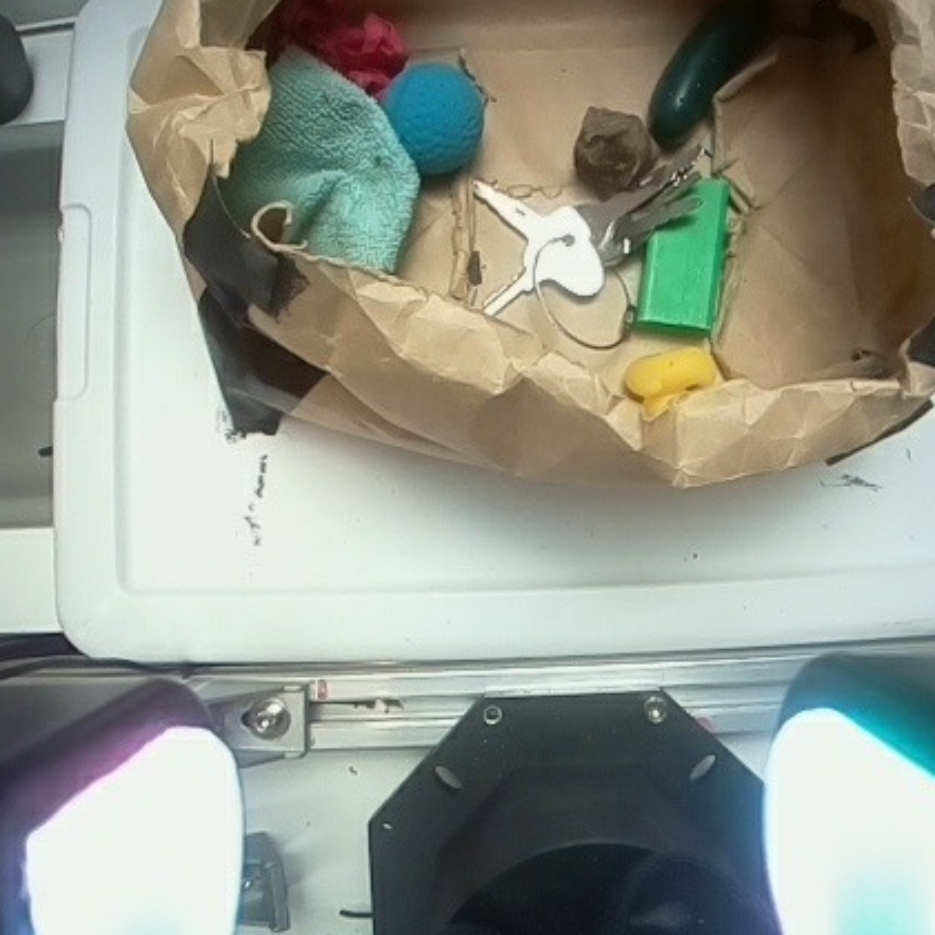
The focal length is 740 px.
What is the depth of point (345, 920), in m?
0.281
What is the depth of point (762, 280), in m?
0.293
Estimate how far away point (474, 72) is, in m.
0.301
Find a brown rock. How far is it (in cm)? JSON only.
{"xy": [614, 145], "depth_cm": 27.4}
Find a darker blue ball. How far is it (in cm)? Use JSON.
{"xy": [436, 116], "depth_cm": 26.7}
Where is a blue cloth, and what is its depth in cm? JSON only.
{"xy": [327, 187], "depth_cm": 27.4}
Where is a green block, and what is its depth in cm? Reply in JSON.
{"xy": [685, 258], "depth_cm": 28.4}
